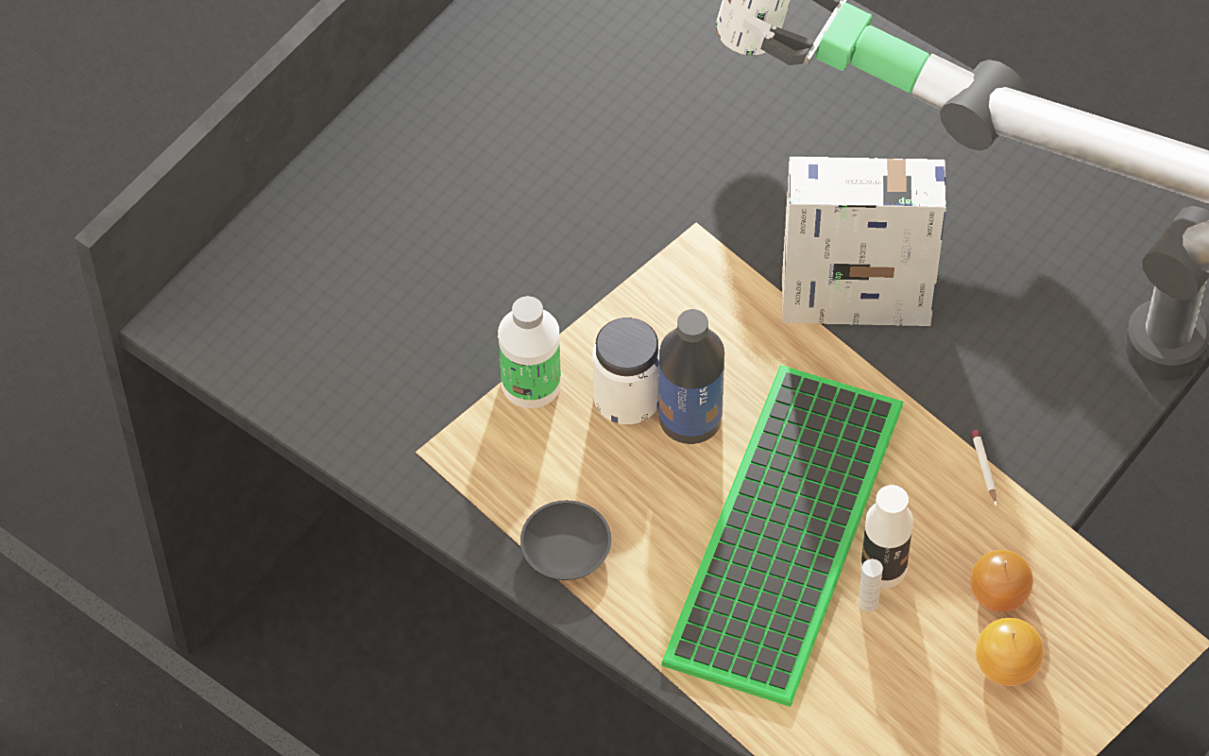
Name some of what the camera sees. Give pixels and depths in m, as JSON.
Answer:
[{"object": "bottle", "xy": [691, 380], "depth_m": 3.195}, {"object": "bowl", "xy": [566, 540], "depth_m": 3.231}]

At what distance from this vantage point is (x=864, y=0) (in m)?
4.479

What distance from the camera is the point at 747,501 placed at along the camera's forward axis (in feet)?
10.622

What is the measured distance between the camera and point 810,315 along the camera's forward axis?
11.012 feet

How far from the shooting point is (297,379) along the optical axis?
3341 mm

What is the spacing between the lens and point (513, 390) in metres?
3.300

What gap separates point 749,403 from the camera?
10.888ft

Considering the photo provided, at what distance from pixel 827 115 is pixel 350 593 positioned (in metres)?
0.902

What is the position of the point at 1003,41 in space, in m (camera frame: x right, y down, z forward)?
(0.537, -0.453, 4.439)

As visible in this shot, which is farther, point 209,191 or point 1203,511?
point 1203,511

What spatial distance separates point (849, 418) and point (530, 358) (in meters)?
0.326

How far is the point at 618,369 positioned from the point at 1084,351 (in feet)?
1.613

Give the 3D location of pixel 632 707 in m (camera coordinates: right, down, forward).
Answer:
(0.033, 0.389, 3.904)

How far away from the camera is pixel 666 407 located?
128.28 inches

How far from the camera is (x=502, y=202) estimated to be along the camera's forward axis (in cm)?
345.8

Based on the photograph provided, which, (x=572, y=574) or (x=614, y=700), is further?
(x=614, y=700)

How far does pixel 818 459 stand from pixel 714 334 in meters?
0.171

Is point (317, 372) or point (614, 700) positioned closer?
point (317, 372)
